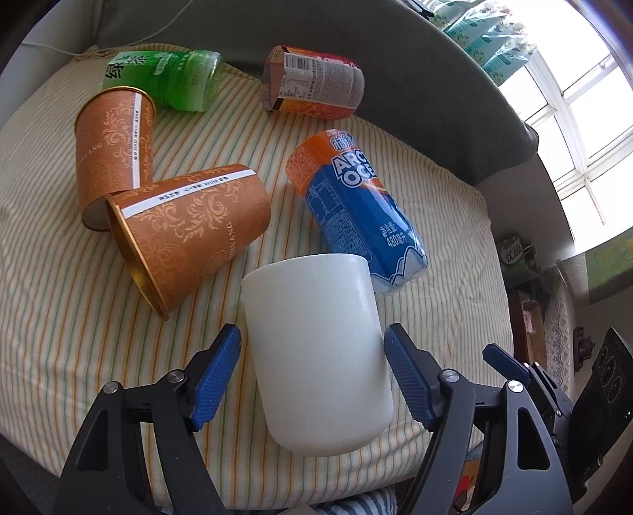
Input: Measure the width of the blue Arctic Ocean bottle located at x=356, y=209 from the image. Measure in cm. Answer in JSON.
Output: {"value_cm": 5.4}
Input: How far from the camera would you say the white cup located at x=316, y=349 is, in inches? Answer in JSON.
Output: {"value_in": 3.8}
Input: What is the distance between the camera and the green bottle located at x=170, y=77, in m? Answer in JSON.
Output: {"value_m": 0.137}
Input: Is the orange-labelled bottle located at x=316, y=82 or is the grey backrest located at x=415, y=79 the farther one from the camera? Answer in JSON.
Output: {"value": "grey backrest"}
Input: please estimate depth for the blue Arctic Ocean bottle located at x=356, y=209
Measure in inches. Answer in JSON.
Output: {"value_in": 5.9}
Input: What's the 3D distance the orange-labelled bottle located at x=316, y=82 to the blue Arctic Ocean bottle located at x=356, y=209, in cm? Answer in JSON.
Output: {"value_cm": 15.0}
